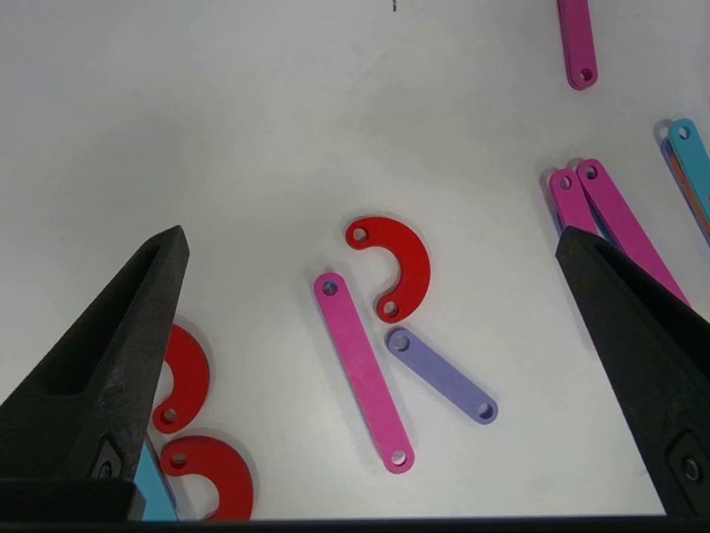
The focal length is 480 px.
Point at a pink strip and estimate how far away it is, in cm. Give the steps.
Location: (332, 295)
Opposite edges: (324, 275), (403, 472)
Size in pixels = √((403 - 324)² + (472 - 275)²) = 212 px
True size ≈ 13.1 cm
Distance = focal length · true size / size in pixels = 480 · 13.1 / 212 = 29.7 cm
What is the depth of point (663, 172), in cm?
33.6
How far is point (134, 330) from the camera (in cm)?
8.9
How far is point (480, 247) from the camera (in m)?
0.32
